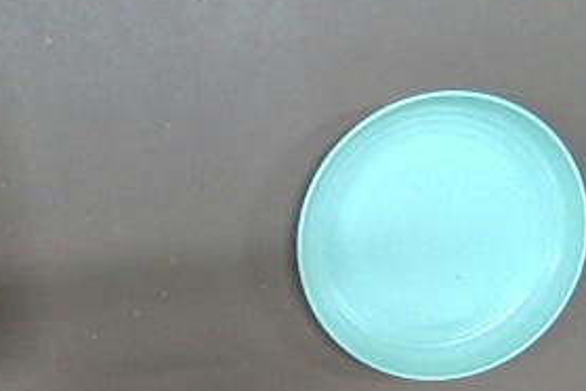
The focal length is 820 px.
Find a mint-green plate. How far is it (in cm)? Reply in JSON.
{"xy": [444, 238], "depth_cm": 56.9}
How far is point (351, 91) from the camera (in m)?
0.55
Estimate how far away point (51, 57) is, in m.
0.54
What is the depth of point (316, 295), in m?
0.56
